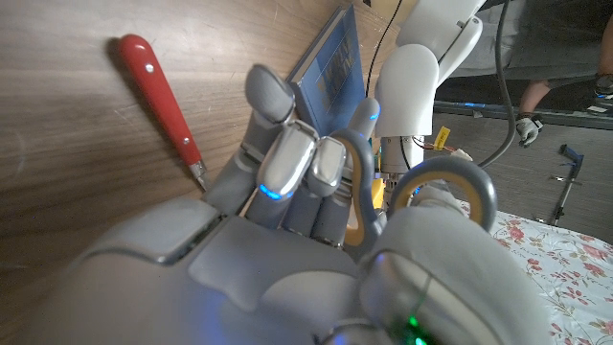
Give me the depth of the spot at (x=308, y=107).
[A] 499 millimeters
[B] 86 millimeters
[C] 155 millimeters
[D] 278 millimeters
[D] 278 millimeters

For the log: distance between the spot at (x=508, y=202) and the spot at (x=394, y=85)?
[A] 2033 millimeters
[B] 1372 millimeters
[A] 2033 millimeters

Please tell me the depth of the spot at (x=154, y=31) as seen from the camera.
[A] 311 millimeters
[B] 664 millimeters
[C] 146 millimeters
[C] 146 millimeters

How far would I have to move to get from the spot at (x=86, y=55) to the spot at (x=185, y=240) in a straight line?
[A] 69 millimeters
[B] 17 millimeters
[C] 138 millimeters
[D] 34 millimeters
[C] 138 millimeters

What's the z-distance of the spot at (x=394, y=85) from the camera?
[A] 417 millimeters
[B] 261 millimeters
[B] 261 millimeters

